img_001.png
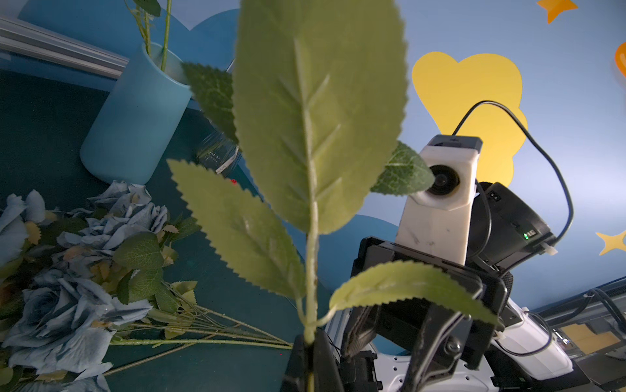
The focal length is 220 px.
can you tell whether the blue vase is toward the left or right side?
left
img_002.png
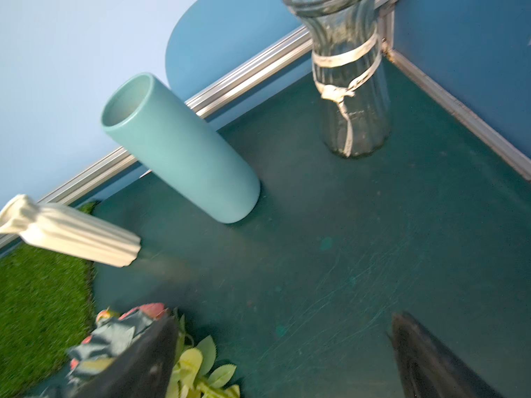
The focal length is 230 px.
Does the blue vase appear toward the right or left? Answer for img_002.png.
left
